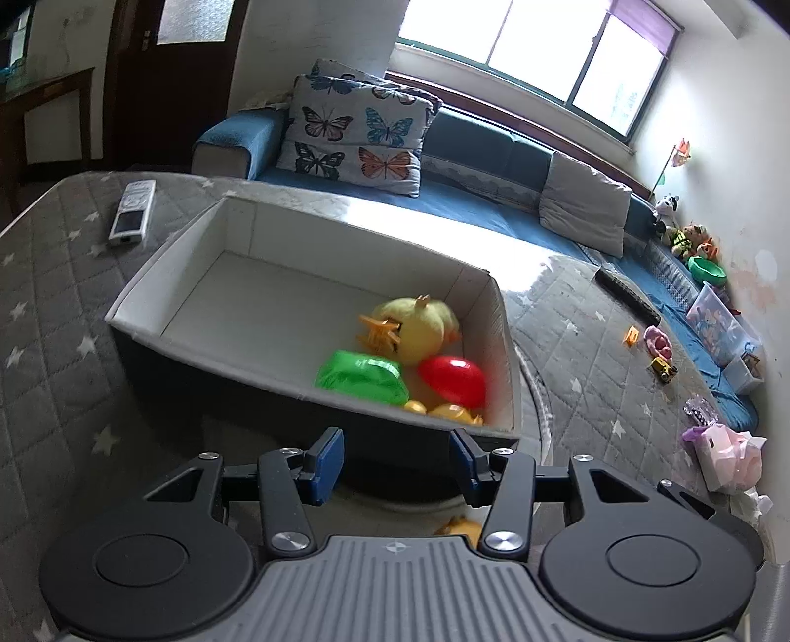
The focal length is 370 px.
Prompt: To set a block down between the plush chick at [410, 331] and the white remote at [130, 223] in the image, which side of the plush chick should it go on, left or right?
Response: left

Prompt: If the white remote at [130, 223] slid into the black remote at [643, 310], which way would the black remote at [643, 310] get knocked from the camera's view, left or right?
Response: right

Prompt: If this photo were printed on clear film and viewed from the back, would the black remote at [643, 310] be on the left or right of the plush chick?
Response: left

